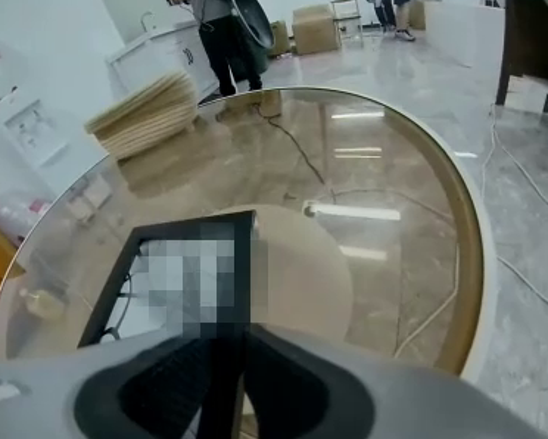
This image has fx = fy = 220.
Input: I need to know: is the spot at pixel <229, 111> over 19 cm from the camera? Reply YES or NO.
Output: YES
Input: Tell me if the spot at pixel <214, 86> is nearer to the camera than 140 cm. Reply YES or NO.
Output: NO
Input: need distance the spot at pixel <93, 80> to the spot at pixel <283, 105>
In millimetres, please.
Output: Estimated: 1727 mm.
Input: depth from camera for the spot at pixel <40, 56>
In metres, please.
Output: Depth: 0.732 m.
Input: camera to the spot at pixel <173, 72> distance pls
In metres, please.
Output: Roughly 0.310 m from the viewpoint.
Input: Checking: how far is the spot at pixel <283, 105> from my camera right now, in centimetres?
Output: 39.5 cm from the camera.
